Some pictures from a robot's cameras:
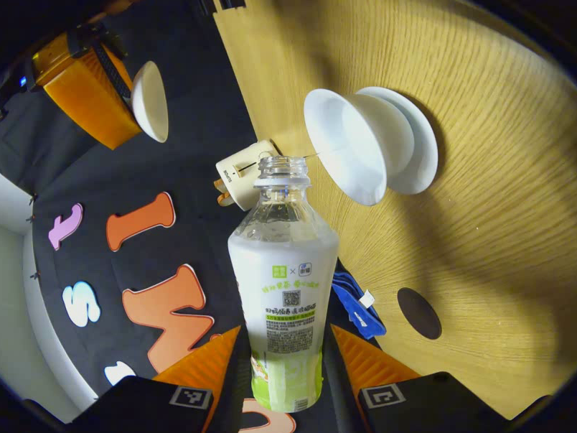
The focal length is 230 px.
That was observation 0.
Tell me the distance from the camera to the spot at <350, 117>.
approx. 132 millimeters
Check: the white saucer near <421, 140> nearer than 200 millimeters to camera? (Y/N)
Y
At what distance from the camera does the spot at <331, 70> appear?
approx. 160 millimeters
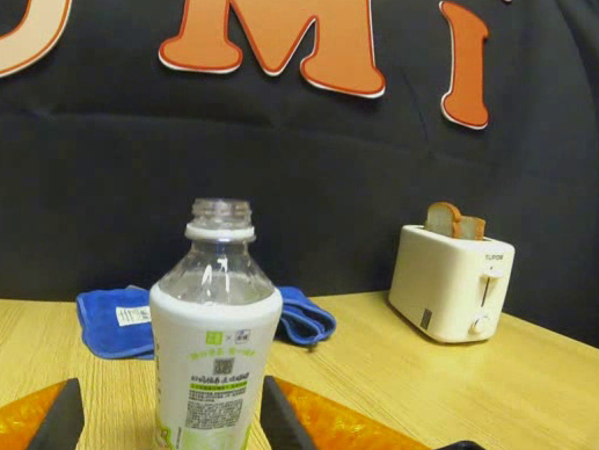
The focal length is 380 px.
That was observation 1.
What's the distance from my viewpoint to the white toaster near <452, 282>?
approx. 481 millimeters
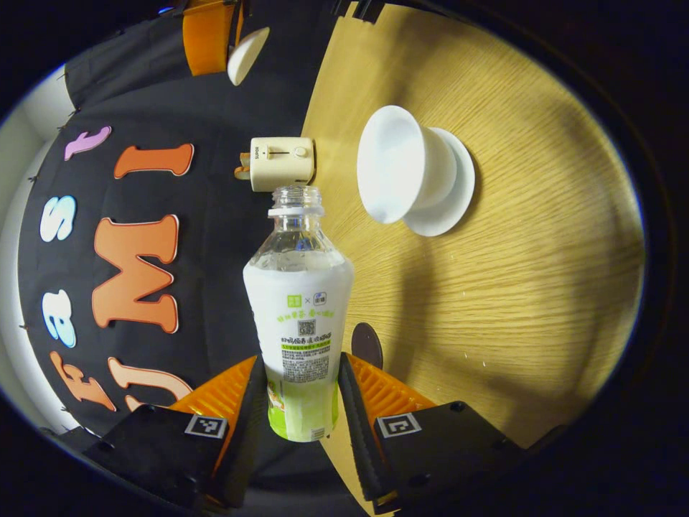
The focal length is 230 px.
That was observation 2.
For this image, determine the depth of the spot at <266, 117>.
approx. 505 millimeters
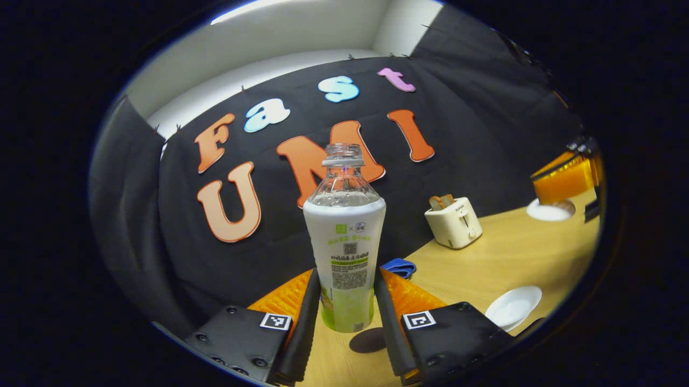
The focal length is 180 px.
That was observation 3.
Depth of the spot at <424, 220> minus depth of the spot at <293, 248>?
approx. 116 millimeters
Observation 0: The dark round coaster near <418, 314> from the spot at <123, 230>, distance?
approx. 816 millimeters
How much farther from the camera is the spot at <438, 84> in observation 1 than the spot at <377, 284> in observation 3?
500 millimeters
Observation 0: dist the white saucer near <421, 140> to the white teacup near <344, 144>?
approx. 57 millimeters
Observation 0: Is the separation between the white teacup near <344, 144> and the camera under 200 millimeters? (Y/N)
Y
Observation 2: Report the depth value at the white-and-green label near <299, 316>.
approx. 93 millimeters
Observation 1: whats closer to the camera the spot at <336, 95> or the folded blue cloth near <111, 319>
the folded blue cloth near <111, 319>
